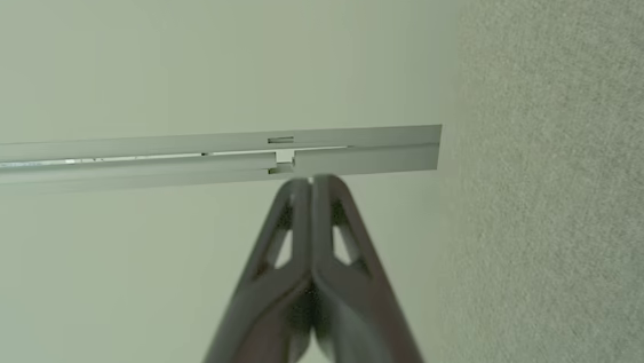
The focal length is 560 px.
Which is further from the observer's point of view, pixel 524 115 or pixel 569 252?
pixel 524 115

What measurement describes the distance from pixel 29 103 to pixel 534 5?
25.42 inches

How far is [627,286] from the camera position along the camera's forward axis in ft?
0.683

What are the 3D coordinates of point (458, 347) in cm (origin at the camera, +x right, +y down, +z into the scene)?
(9.2, 11.3, 39.8)

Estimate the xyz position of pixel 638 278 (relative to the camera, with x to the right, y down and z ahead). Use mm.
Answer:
(109, 33, 202)

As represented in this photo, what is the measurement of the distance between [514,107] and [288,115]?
48.4 centimetres

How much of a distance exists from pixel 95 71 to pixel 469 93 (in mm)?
506

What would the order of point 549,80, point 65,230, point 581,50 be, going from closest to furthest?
point 581,50, point 549,80, point 65,230

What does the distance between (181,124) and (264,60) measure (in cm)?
14.3

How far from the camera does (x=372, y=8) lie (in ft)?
2.249

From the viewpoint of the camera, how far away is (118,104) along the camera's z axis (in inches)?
28.21

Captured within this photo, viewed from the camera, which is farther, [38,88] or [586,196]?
[38,88]

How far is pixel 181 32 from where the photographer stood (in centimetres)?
67.6

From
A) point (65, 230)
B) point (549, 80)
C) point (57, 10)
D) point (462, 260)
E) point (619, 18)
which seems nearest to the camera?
point (619, 18)

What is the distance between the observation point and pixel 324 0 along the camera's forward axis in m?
0.673

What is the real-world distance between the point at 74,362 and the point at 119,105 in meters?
0.452

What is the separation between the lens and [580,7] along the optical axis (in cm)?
22.8

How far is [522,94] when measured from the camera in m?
0.283

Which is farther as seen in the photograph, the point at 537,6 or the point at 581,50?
the point at 537,6

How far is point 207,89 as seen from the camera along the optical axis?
0.719 meters

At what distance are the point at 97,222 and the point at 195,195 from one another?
144mm

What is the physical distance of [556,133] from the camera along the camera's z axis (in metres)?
0.250

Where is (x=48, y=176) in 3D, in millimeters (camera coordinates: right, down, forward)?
(-365, -6, 734)
